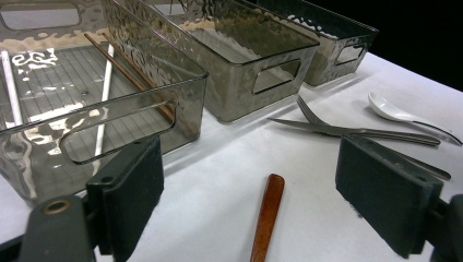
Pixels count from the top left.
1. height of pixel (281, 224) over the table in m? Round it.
0.00 m
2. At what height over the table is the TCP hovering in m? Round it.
0.10 m
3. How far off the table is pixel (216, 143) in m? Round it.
0.00 m
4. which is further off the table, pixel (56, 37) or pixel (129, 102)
Pixel (129, 102)
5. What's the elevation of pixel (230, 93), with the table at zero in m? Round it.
0.04 m
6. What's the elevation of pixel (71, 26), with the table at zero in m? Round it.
0.03 m
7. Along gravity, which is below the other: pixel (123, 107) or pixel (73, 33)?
Pixel (73, 33)
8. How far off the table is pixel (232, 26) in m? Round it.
0.03 m
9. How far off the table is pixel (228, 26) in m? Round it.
0.03 m
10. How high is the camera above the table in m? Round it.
0.18 m
